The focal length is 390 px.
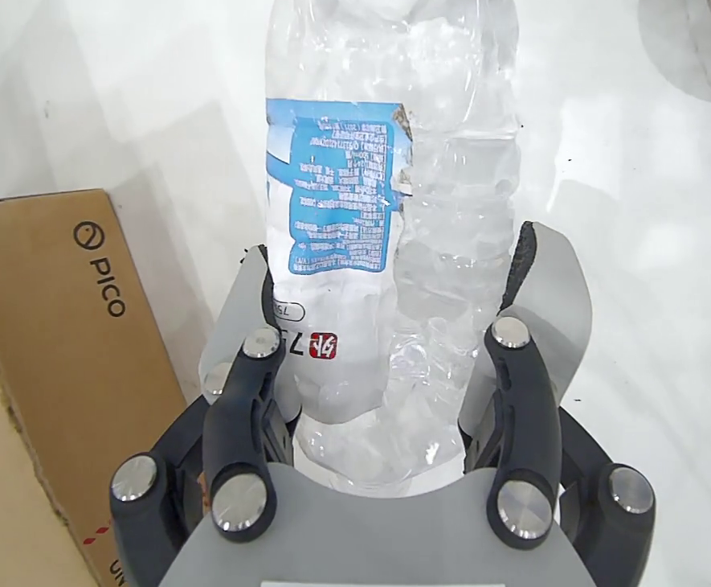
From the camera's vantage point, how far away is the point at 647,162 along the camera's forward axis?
0.356ft

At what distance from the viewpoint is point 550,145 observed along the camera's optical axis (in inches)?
4.79

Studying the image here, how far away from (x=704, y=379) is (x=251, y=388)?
0.482ft

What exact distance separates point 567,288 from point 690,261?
6.8 centimetres

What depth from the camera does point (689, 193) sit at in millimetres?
105

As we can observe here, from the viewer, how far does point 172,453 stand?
80 mm

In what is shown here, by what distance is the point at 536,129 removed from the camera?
0.401 ft

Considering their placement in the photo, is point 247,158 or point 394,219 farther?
point 247,158

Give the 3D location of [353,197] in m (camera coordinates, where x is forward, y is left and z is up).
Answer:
(0.099, 0.003, 0.024)

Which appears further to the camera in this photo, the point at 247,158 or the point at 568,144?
the point at 247,158

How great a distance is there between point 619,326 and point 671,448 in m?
0.053

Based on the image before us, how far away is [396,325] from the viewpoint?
98 mm

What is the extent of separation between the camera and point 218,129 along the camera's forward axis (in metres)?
0.196

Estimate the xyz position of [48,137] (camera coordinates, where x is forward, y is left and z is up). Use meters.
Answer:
(0.282, 0.227, 0.112)

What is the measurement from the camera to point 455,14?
0.074 metres

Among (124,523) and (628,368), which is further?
(628,368)

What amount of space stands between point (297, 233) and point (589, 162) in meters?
0.100

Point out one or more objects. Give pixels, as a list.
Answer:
- crumpled clear water bottle (393,94)
